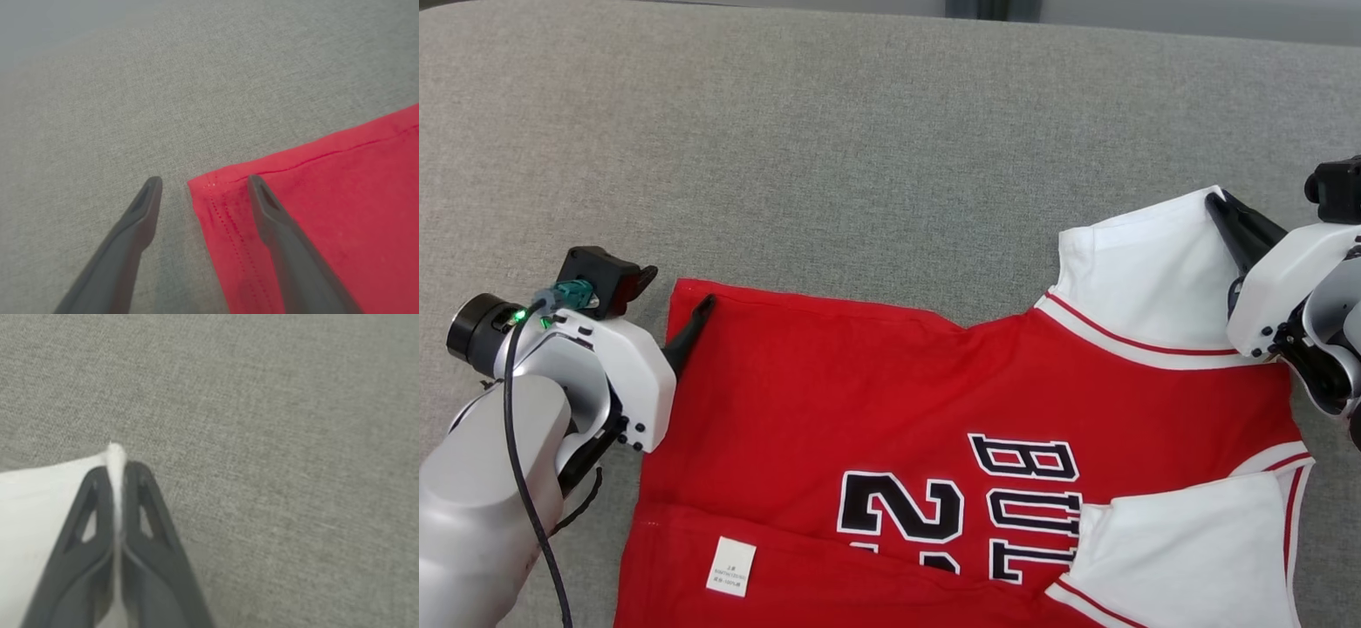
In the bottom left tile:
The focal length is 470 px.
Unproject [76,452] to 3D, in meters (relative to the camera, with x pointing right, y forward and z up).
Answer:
(-0.042, 0.146, 0.006)

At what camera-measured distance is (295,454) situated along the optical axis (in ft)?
0.49

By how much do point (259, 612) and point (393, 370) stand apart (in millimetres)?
97

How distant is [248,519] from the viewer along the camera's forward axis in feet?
0.45

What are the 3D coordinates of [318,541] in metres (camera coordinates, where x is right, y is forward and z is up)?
(0.028, 0.135, -0.018)

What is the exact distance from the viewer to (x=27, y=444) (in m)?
0.15

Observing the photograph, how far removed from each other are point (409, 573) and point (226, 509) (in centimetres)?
4.7

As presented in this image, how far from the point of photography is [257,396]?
16.2cm

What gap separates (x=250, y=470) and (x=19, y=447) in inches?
2.91

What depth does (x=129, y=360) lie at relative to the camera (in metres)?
0.17

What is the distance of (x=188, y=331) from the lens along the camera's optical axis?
0.18m

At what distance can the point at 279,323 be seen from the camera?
0.18m

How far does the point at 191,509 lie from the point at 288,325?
8.9cm

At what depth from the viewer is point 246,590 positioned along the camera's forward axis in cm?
12.6

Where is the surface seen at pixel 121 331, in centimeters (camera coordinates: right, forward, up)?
(-3.4, 17.9, 5.5)

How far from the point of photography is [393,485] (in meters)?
0.15

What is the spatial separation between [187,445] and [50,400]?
52mm

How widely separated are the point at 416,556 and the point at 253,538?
0.04 m
